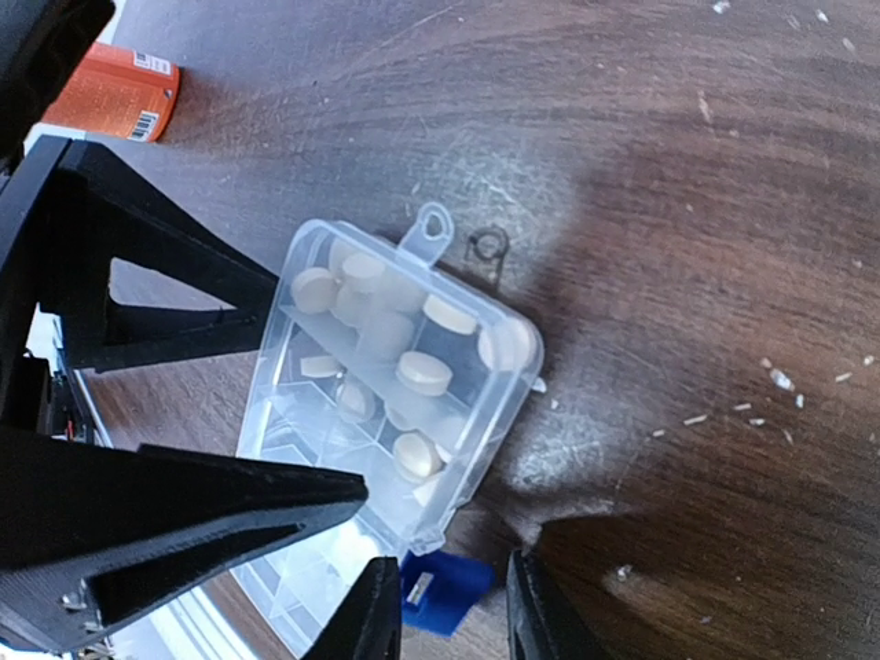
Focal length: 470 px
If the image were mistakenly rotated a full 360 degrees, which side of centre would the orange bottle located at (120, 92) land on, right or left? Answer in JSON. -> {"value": "left"}
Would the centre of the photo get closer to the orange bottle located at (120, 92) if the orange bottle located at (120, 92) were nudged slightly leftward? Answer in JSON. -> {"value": "no"}
